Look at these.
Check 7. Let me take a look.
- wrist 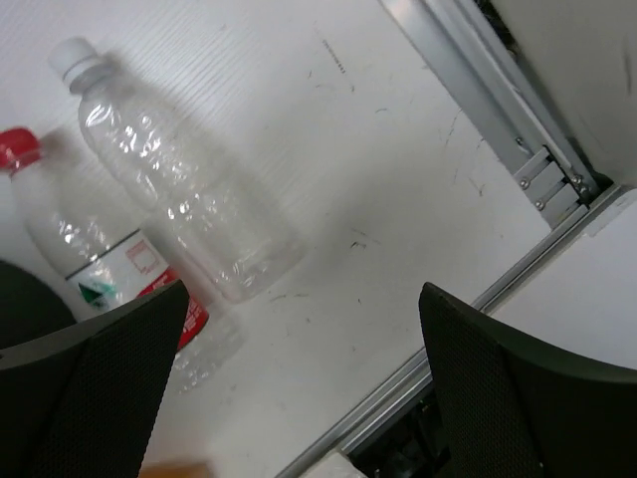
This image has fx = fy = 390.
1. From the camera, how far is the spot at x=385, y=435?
About 41.5 centimeters
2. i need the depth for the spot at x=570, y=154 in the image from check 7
About 38.0 centimeters
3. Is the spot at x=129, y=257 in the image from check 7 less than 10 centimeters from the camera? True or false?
False
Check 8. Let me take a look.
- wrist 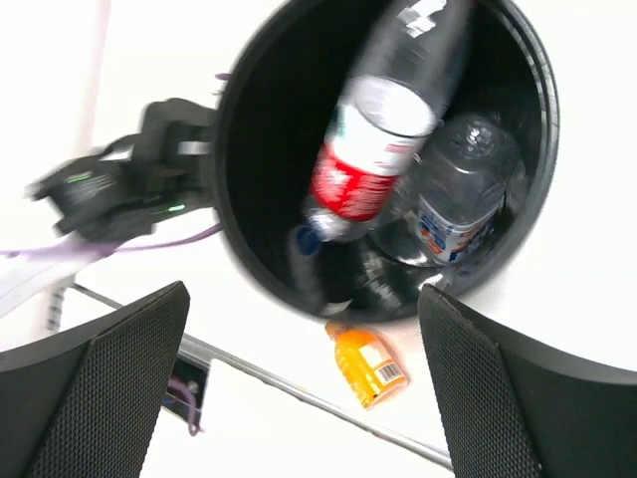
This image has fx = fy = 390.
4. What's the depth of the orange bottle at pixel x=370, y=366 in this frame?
About 45.2 centimeters
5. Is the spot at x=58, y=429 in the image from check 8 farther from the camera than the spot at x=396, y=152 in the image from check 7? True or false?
False
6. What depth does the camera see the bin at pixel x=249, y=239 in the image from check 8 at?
About 30.7 centimeters
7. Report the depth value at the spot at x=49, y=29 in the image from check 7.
About 27.7 centimeters
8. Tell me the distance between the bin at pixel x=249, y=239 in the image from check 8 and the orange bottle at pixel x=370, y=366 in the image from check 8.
About 23.6 centimeters
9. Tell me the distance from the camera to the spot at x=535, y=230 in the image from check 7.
About 37.2 centimeters
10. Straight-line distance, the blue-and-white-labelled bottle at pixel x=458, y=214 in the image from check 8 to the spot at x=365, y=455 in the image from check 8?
About 35.9 centimeters
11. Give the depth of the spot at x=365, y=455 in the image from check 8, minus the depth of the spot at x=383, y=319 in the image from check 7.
14.3 centimeters
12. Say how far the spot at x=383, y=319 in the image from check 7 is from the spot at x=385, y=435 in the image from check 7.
About 14.0 centimeters
